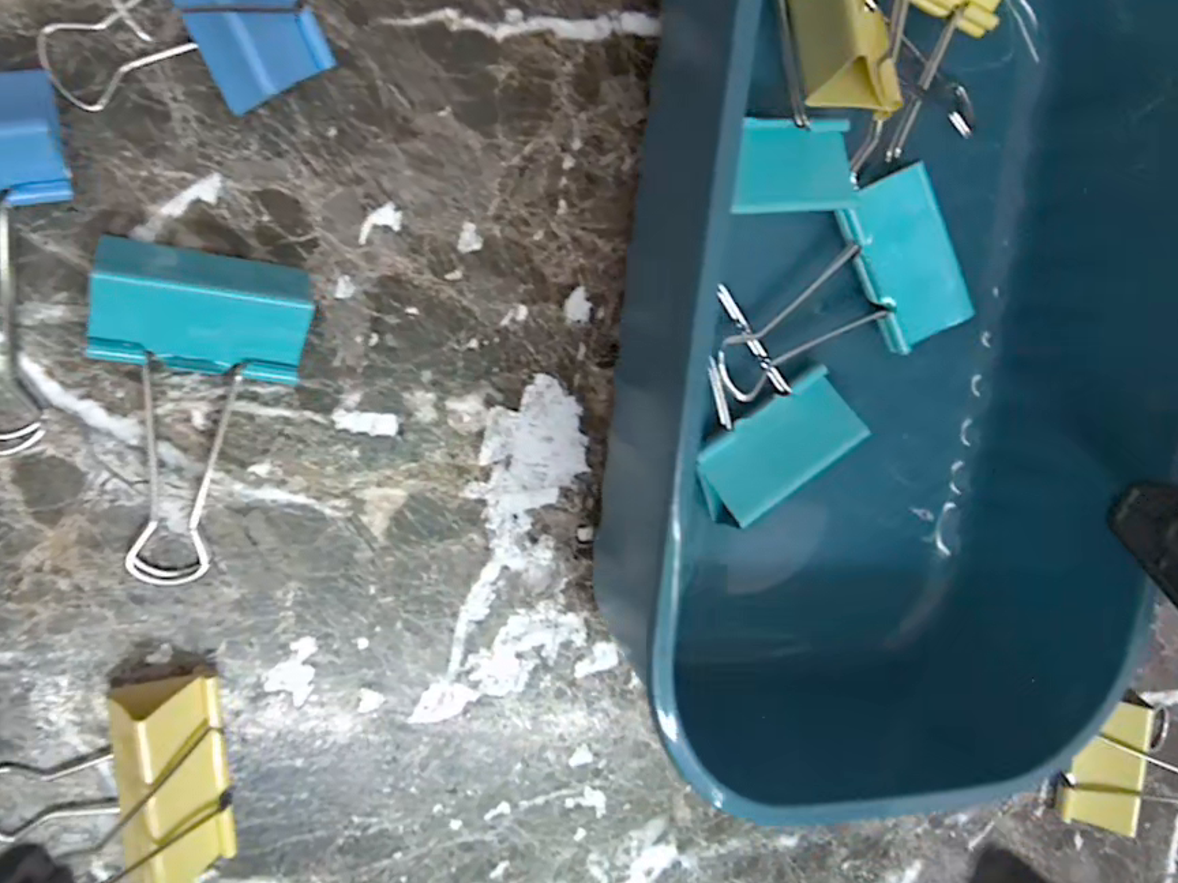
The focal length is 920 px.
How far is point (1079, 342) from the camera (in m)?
0.281
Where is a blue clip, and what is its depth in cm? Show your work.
Position in the image: (896, 228)
Edges: (876, 181), (936, 332)
Apparent size = √((936 − 876)² + (332 − 181)²) = 162 px
Physical size ≈ 4.9 cm
Distance from the camera = focal length × physical size ÷ apparent size = 920 × 4.9 ÷ 162 = 27.8 cm
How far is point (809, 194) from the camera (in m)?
0.261
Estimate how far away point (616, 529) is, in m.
0.247
